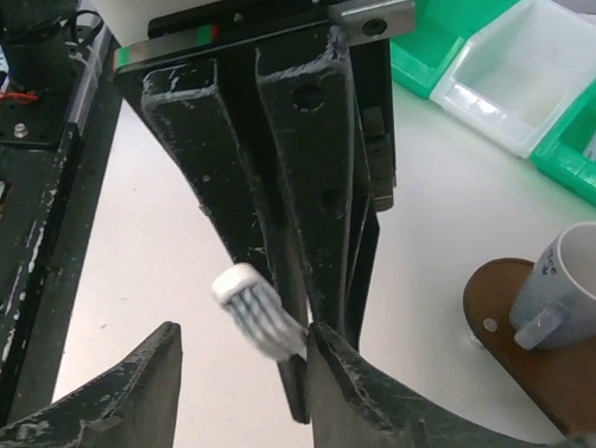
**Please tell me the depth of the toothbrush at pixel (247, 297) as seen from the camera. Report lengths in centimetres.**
Roughly 10.2 centimetres from the viewpoint.

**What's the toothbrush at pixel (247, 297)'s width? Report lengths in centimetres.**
Roughly 1.0 centimetres.

